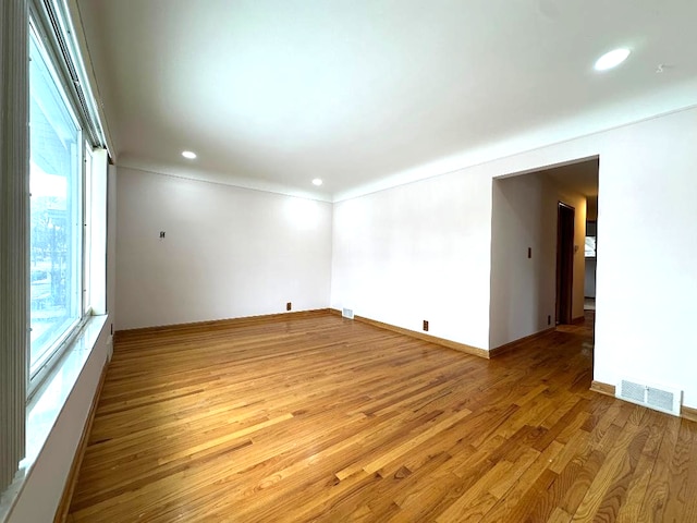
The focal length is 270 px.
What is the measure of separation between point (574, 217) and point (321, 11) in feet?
17.6

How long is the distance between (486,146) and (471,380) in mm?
2450

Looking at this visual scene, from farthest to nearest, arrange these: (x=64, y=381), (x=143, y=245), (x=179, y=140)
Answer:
(x=143, y=245) > (x=179, y=140) > (x=64, y=381)

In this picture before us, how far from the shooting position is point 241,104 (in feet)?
7.55

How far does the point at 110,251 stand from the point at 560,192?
20.1ft

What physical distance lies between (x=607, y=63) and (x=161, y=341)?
16.0 feet

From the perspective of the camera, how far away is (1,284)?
0.69m

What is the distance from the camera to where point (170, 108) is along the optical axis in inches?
95.1

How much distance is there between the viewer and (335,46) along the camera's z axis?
1651 millimetres

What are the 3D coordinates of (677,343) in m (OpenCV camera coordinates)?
(2.41, 0.60, 2.01)

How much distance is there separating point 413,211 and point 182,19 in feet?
10.3

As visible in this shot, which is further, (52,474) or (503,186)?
(503,186)

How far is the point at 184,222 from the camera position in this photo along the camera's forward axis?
4.02 meters

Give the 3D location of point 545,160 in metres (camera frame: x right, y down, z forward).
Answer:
(1.90, -0.98, 2.66)

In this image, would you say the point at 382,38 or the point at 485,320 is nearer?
the point at 382,38

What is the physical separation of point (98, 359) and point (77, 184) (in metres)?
1.30

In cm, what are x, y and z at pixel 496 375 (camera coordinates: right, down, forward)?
(140, 108, 260)

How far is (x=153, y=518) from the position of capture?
1.11 m

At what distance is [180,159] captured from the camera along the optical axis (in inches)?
146

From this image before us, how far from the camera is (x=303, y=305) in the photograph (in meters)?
5.20

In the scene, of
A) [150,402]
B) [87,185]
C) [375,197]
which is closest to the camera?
[150,402]

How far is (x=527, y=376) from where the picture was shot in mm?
2596

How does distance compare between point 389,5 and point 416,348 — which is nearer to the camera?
point 389,5
